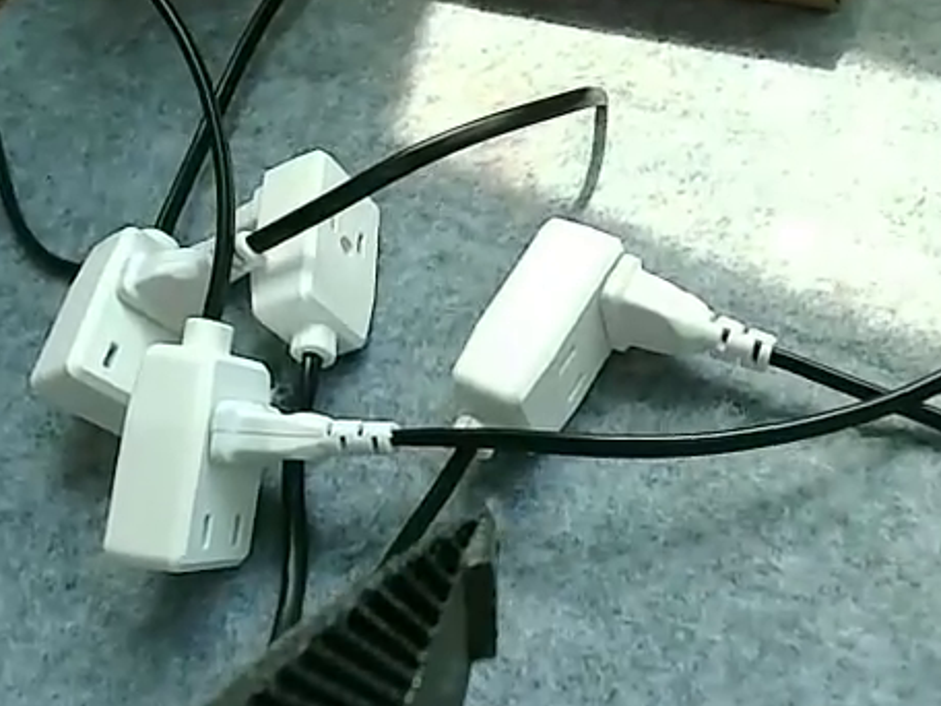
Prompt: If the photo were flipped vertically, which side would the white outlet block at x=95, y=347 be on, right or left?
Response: left

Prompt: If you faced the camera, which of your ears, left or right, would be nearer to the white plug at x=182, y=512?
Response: right

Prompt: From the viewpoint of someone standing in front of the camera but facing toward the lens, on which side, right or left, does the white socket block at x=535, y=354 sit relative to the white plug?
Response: left

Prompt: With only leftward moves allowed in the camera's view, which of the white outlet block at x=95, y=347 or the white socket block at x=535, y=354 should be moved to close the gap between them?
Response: the white socket block

